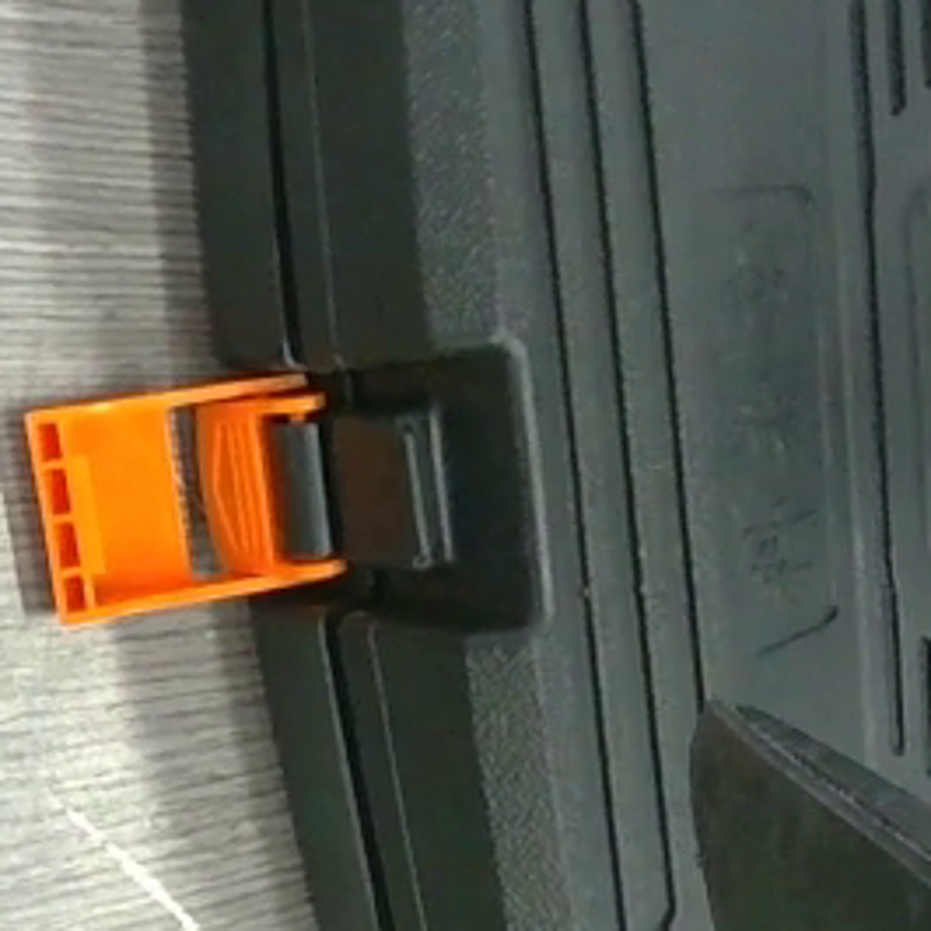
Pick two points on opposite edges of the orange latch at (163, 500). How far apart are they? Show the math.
Physical size ≈ 3.9 cm
Opposite edges: (44, 519), (276, 483)
Size in pixels = √((276 - 44)² + (519 - 483)²) = 235 px
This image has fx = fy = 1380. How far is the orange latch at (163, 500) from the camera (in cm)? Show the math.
Depth = focal length × physical size / size in pixels = 1380 × 3.9 / 235 = 22.9 cm
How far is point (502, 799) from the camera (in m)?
0.220
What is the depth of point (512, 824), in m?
0.221
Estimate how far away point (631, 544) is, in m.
0.221
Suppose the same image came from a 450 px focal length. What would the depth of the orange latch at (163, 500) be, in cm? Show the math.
Depth = focal length × physical size / size in pixels = 450 × 3.9 / 235 = 7.5 cm
